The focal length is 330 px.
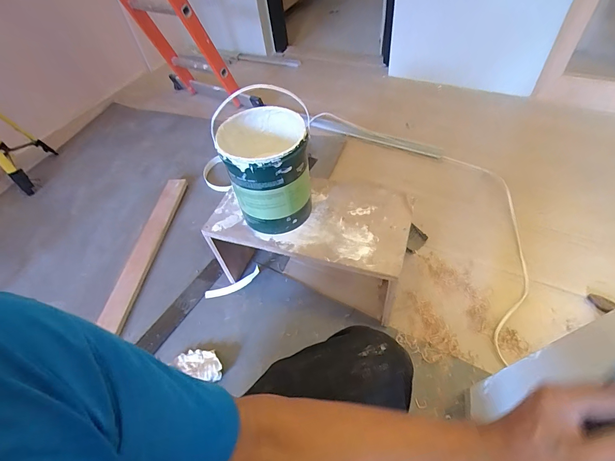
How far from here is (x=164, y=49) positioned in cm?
136.2

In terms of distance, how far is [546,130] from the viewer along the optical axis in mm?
1199

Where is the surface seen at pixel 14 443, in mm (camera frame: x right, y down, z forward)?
(-141, 102, 161)

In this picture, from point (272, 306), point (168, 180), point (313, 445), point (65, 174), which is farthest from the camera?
point (65, 174)

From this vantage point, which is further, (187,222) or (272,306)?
(187,222)

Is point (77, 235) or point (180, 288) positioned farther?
point (77, 235)

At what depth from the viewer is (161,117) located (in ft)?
4.64

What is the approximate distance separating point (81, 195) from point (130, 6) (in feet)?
2.25

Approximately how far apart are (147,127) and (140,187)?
0.37 metres

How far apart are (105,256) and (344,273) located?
0.85 m

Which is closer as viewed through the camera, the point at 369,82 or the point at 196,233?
the point at 196,233

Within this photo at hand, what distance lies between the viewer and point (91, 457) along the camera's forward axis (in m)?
0.19

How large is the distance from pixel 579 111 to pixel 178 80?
63.02 inches

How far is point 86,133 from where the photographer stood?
144.8 centimetres

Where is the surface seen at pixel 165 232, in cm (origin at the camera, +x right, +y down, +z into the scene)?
(-44.8, 0.7, 105.7)

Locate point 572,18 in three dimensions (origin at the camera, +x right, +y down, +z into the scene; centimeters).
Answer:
(89.1, -71.3, 112.4)

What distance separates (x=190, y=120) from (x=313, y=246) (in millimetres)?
1004

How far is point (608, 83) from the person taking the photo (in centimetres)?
117.4

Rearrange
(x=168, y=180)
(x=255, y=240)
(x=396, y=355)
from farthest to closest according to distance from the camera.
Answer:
1. (x=168, y=180)
2. (x=255, y=240)
3. (x=396, y=355)

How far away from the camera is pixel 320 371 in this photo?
0.48 metres

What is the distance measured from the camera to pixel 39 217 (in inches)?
49.13

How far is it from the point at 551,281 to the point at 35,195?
174.7 centimetres

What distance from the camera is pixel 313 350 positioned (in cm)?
53.1
